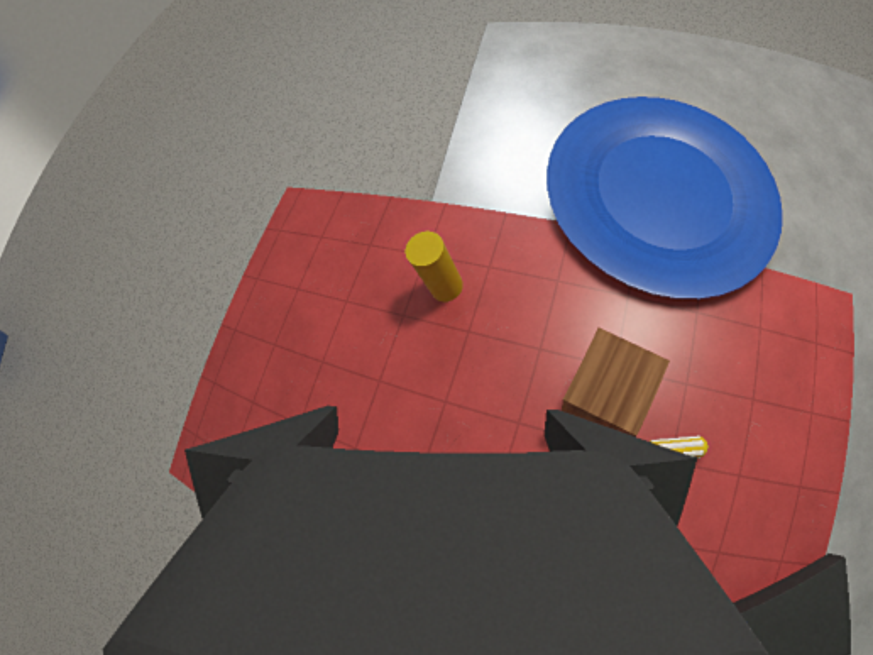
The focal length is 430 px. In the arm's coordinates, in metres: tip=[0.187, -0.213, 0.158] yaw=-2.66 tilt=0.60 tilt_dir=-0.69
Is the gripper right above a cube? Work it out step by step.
Cube: pixel (614, 383)
Going straight down, the gripper lands at: (497, 447)
Gap right in the image ≈ 0.082 m
Gap up in the image ≈ 0.033 m
Image right, in the arm's axes = (cos(yaw), sin(yaw)) = (cos(-2.66), sin(-2.66)) = (-0.886, -0.463)
Image up, in the arm's axes = (-sin(yaw), cos(yaw)) = (0.463, -0.886)
Move = gap right × image right + gap up × image up = 0.082 × (-0.886, -0.463) + 0.033 × (0.463, -0.886) = (-0.057, -0.067) m
Goal = tip + move = (0.187, -0.213) + (-0.057, -0.067) = (0.130, -0.280) m
Distance to move = √((-0.057)² + (-0.067)²) = 0.088 m
Lined up (within 0.02 m)? 0.088 ≥ 0.02, so no
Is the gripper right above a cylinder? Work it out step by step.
Cylinder: pixel (433, 266)
Going straight down, the gripper lands at: (497, 447)
Gap right in the image ≈ -0.035 m
Gap up in the image ≈ 0.121 m
Image right, in the arm's axes = (cos(yaw), sin(yaw)) = (cos(-2.66), sin(-2.66)) = (-0.886, -0.463)
Image up, in the arm's axes = (-sin(yaw), cos(yaw)) = (0.463, -0.886)
Move = gap right × image right + gap up × image up = -0.035 × (-0.886, -0.463) + 0.121 × (0.463, -0.886) = (0.087, -0.091) m
Goal = tip + move = (0.187, -0.213) + (0.087, -0.091) = (0.274, -0.304) m
Distance to move = √(0.087² + (-0.091)²) = 0.126 m
Lined up (within 0.02 m)? 0.126 ≥ 0.02, so no
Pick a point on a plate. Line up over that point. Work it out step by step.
Plate: pixel (665, 197)
Going straight down, the gripper lands at: (497, 447)
Gap right in the image ≈ 0.161 m
Gap up in the image ≈ 0.202 m
Image right, in the arm's axes = (cos(yaw), sin(yaw)) = (cos(-2.66), sin(-2.66)) = (-0.886, -0.463)
Image up, in the arm's axes = (-sin(yaw), cos(yaw)) = (0.463, -0.886)
Move = gap right × image right + gap up × image up = 0.161 × (-0.886, -0.463) + 0.202 × (0.463, -0.886) = (-0.049, -0.254) m
Goal = tip + move = (0.187, -0.213) + (-0.049, -0.254) = (0.138, -0.467) m
Distance to move = √((-0.049)² + (-0.254)²) = 0.259 m
Already lined up (within 0.02 m)? 0.259 ≥ 0.02, so no
